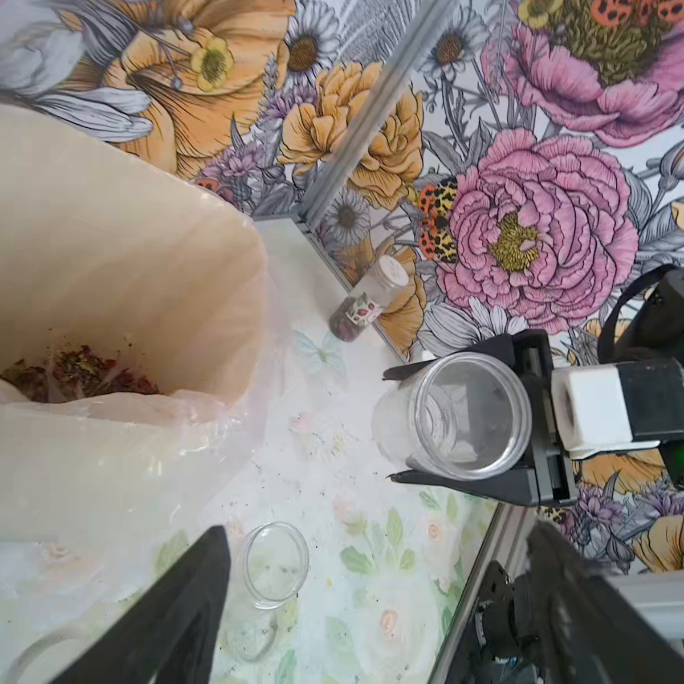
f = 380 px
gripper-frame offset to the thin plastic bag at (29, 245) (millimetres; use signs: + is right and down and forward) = (-283, -7, 240)
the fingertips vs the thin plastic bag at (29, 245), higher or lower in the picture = lower
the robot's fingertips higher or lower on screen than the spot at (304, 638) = higher
